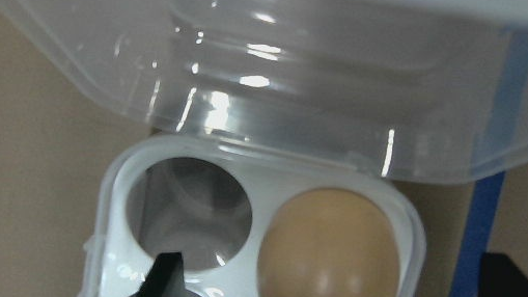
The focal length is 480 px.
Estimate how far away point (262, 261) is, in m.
0.138
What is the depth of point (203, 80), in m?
0.179
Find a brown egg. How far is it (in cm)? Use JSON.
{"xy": [328, 269], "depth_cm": 12.6}
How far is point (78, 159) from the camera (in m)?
0.187
